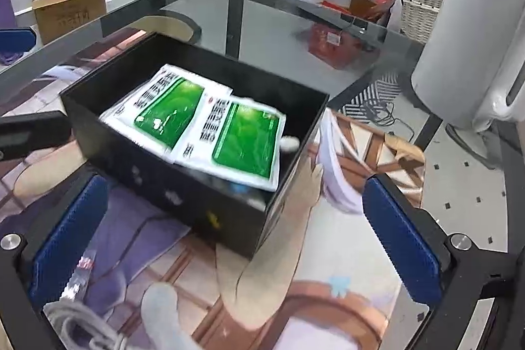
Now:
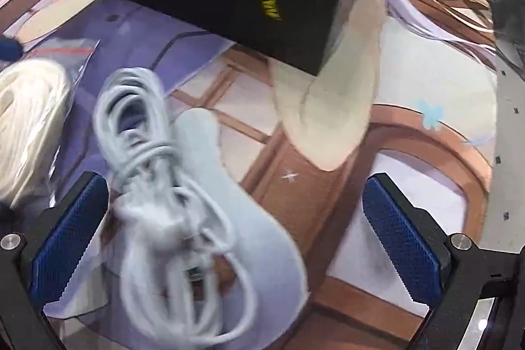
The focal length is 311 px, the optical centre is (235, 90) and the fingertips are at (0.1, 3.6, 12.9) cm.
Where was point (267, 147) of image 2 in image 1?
[210, 313]
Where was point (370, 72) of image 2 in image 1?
[294, 253]
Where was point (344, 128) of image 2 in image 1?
[266, 300]
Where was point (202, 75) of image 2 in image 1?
[166, 256]
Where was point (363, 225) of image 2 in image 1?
out of view
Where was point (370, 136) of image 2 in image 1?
[285, 306]
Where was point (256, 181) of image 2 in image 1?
[201, 335]
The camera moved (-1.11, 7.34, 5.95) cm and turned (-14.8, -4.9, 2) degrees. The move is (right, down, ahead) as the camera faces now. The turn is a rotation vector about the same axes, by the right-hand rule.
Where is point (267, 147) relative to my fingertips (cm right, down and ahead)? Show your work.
In image 1: (210, 313)
Lens distortion: too large to triangulate
Estimated depth ≈ 13.7 cm
Right of the camera = (x - centre x) * depth / focal length = (267 - 235) * 13.7 / 311 = 1.4 cm
Down from the camera = (y - centre y) * depth / focal length = (147 - 90) * 13.7 / 311 = 2.5 cm
Offset = (right, down, depth) - fingertips = (1.4, 2.5, 13.7) - (0.1, 3.6, 12.9) = (1.3, -1.1, 0.8) cm
Between the fingers? maybe
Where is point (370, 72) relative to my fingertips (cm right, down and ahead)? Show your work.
In image 1: (294, 253)
Lens distortion: too large to triangulate
Estimated depth ≈ 16.2 cm
Right of the camera ≈ 7.5 cm
Down from the camera ≈ -1.0 cm
Offset = (right, down, depth) - fingertips = (7.5, -1.0, 16.2) - (0.1, 3.6, 12.9) = (7.4, -4.6, 3.3) cm
Between the fingers? no
